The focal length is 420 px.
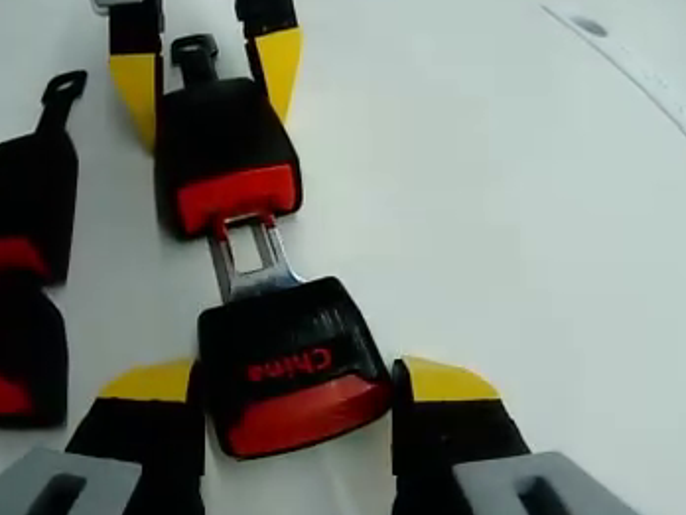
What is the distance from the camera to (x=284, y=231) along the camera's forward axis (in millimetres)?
162

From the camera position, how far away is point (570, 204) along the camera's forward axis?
18.2cm

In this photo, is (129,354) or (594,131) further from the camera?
(594,131)

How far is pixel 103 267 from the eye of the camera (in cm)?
14.5

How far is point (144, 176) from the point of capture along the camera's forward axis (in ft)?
0.558

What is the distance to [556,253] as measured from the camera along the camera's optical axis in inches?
6.54

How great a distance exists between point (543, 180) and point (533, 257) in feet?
0.157

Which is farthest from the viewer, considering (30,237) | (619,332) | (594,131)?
(594,131)

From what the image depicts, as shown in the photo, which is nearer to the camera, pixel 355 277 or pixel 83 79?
pixel 355 277

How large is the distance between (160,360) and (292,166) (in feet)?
0.272

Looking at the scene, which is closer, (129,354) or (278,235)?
(129,354)

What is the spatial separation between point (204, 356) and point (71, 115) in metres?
0.172

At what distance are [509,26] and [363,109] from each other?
18.0cm

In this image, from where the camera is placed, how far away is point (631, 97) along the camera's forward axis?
24.6 cm

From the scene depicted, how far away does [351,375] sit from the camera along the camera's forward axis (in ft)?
0.359

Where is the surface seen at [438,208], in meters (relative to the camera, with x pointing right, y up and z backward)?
(0.041, 0.020, -0.175)

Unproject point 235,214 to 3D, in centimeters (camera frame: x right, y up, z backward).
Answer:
(-3.9, 1.6, -15.0)

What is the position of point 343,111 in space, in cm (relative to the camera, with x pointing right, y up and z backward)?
(0.2, 7.4, -20.4)

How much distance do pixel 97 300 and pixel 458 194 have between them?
0.508ft

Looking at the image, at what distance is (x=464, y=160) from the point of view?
0.627 ft

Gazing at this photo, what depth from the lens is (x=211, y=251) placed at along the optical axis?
0.499 feet

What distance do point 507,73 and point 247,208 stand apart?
0.195m

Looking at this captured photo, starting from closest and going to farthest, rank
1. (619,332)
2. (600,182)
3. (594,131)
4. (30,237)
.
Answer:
(30,237)
(619,332)
(600,182)
(594,131)
